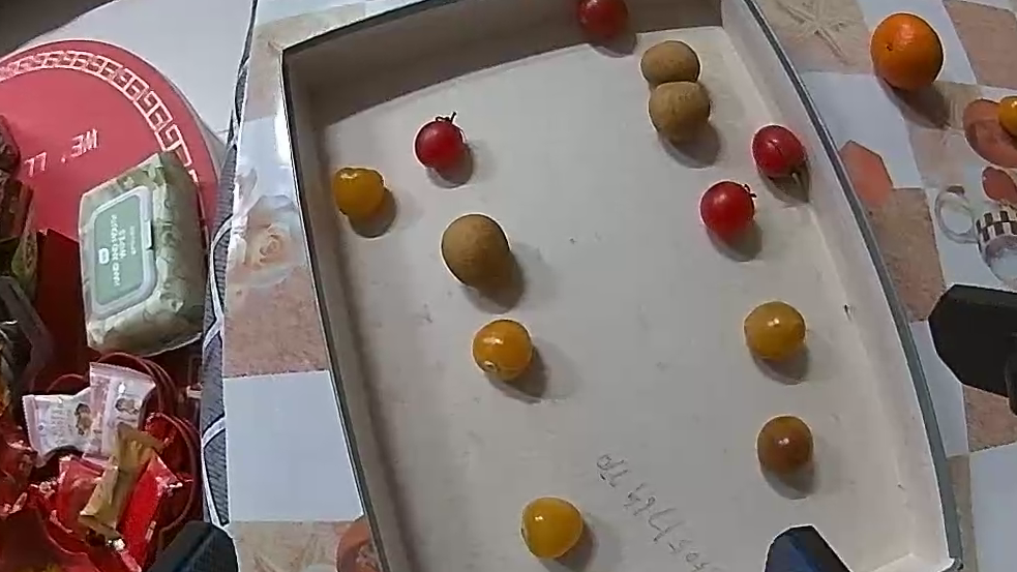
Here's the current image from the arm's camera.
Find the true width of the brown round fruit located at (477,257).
I'd say 0.025 metres.
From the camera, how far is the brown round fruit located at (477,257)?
About 0.239 metres.
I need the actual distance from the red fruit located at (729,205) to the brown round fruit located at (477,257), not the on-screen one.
Best guess: 0.102 metres.
